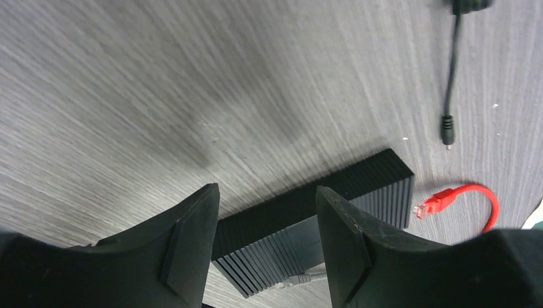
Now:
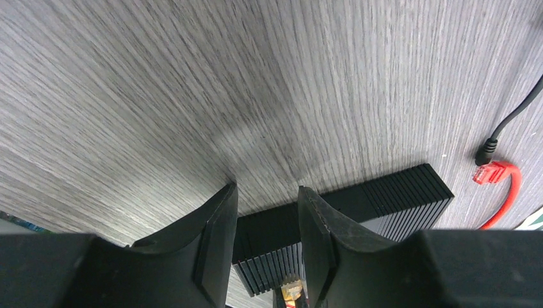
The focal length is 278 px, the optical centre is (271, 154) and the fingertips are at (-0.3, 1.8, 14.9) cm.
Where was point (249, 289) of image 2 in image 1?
[239, 288]
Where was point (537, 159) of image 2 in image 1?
[515, 131]
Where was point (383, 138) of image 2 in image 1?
[331, 129]
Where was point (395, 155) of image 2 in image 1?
[351, 144]
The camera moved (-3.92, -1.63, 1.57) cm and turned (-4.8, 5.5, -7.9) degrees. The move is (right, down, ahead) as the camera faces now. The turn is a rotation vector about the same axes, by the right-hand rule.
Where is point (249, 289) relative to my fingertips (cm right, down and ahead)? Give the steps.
Same point in image 1: (239, 288)
Lens distortion: small
With the camera's turn undone = (239, 288) rotated by (4.8, -5.5, 7.9) degrees = (197, 255)
Disparity in x = 197 - 249 = -52 px
Pixels from centre = 197 - 271 = -74 px
Depth = (focal length · move right - pixels from centre · move ahead) / disparity = (278 · (-3.92) - (-74) · 1.57) / (-52) = (-1089.76 - (-116.18)) / (-52) = -973.58 / (-52) = 18.7 cm
Right of the camera = (x - centre x) · depth / focal length = (249 - 271) · 18.7 / 278 = -1.5 cm
Down from the camera = (y - centre y) · depth / focal length = (289 - 154) · 18.7 / 278 = 9.1 cm
Offset = (right, down, depth) - fingertips = (-1.5, 9.1, 18.7) - (-0.3, 1.8, 14.9) = (-1.2, 7.3, 3.8) cm
Is that point where the fingertips would close? no
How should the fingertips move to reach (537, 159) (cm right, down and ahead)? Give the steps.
Same point in image 1: (515, 131)
Lens distortion: small
With the camera's turn undone = (515, 131) rotated by (4.8, -5.5, 7.9) degrees = (475, 140)
Disparity in x = 475 - 537 = -62 px
Pixels from centre = 475 - 271 = 204 px
Depth = (focal length · move right - pixels from centre · move ahead) / disparity = (278 · (-3.92) - 204 · 1.57) / (-62) = (-1089.76 - 320.28) / (-62) = -1410.04 / (-62) = 22.7 cm
Right of the camera ≈ 22.1 cm
Down from the camera ≈ 0.4 cm
Offset = (right, down, depth) - fingertips = (22.1, 0.4, 22.7) - (-0.3, 1.8, 14.9) = (22.4, -1.4, 7.8) cm
Is that point where the fingertips would close? no
